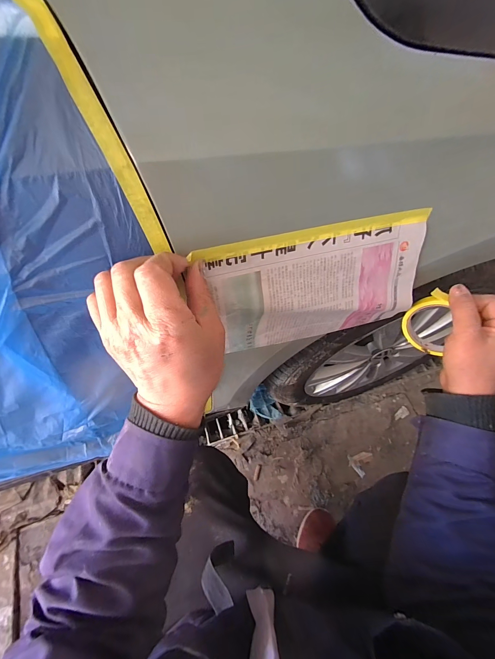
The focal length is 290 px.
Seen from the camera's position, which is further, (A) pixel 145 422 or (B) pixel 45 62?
(A) pixel 145 422

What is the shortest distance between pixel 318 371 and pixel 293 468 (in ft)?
1.185

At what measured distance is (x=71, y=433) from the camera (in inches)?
19.02

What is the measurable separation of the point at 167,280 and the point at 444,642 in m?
0.353

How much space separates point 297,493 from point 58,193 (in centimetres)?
89.1

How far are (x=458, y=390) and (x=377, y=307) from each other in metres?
0.141

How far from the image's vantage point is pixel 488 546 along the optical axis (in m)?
0.304

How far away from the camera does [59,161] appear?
0.193 m

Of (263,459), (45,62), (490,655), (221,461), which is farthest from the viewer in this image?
(263,459)

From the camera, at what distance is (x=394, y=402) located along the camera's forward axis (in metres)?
0.951

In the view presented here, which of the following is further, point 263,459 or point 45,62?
point 263,459

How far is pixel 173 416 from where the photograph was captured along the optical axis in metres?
0.249

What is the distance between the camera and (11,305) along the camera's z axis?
0.760 feet

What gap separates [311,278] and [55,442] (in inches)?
19.81

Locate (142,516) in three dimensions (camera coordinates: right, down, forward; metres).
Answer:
(-0.091, 0.162, 0.247)

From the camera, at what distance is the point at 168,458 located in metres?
0.251

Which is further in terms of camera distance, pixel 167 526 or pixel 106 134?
pixel 167 526

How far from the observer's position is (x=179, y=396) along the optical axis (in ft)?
0.799

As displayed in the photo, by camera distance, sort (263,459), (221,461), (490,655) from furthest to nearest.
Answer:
(263,459) → (221,461) → (490,655)

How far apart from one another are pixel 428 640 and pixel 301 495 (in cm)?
64.3

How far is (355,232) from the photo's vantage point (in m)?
0.313

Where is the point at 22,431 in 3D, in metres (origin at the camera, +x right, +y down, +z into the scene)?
(-0.334, 0.151, 0.423)

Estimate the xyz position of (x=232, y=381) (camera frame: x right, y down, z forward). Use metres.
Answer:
(-0.027, 0.092, 0.510)
